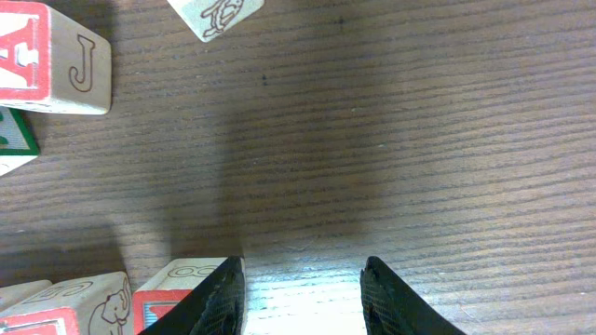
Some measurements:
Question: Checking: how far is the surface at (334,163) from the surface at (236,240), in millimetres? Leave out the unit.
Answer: 51

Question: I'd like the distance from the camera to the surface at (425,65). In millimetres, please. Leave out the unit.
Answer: 121

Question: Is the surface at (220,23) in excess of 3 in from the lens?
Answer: Yes.

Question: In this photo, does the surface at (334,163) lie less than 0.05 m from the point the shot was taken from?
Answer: No.

